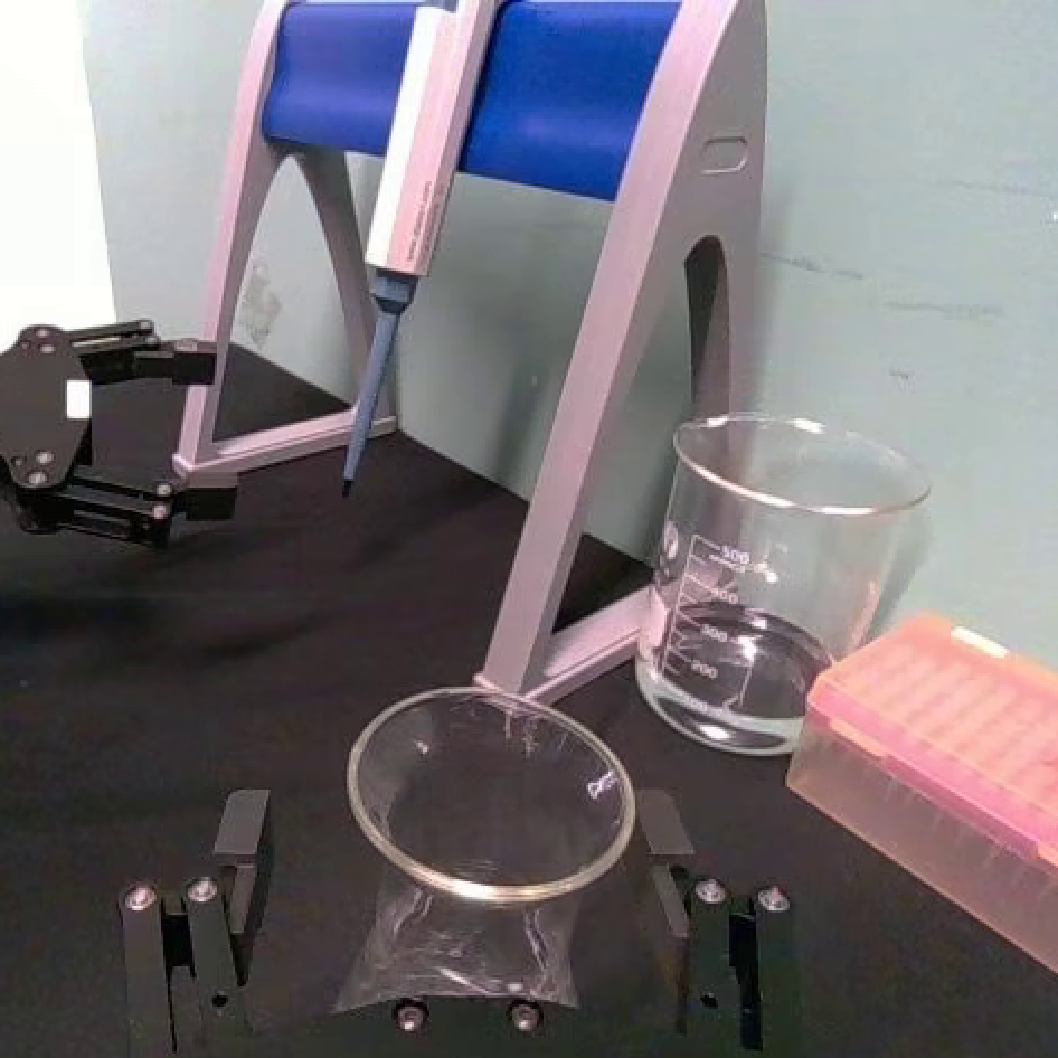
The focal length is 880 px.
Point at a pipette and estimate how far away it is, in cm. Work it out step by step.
Pixel: (450, 34)
Opposite edges: (370, 232), (432, 250)
Size in pixels = sqrt((432 - 370)^2 + (250 - 232)^2) = 65 px
True size: about 2.8 cm
Depth = focal length * true size / size in pixels = 880 * 2.8 / 65 = 37.9 cm
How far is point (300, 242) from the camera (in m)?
0.69
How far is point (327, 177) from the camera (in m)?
0.53
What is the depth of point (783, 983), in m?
0.12
